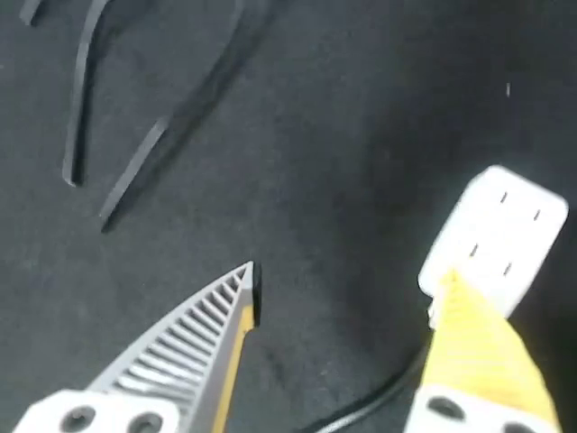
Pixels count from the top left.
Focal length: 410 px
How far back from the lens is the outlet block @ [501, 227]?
I'd say 130 mm.
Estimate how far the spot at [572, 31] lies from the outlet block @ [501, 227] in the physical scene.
The distance is about 90 mm.
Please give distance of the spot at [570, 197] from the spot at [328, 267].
They're about 93 mm apart.
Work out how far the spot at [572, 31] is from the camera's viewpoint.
Roughly 157 mm from the viewpoint.
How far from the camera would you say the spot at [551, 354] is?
Estimated at 149 mm.
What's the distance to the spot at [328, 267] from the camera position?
About 168 mm from the camera.
